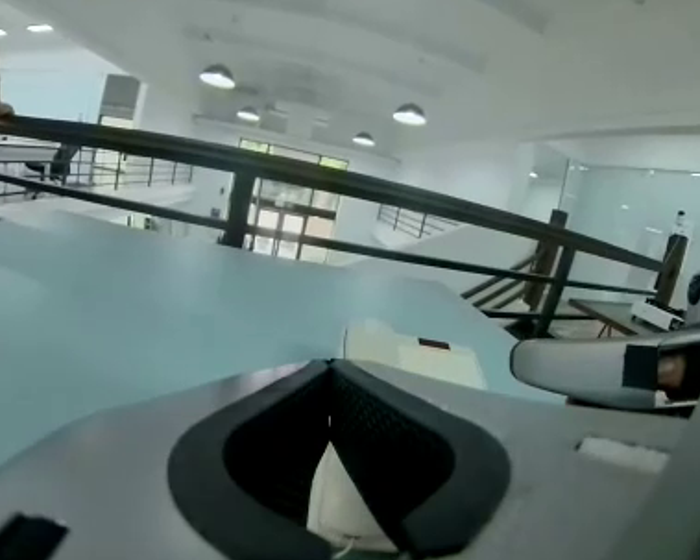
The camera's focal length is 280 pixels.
(1) What's the distance from my viewpoint to the black railing near (242, 176)?
Solution: 73 centimeters
(2) What's the distance from my viewpoint to point (462, 76)?
Solution: 397 centimeters
(3) What's the distance from my viewpoint to point (266, 23)?
Solution: 326 centimeters
(4) What's the distance from my viewpoint to point (152, 139)?
Solution: 63 centimeters
(5) What's the distance from my viewpoint to point (283, 126)?
Solution: 567 centimeters
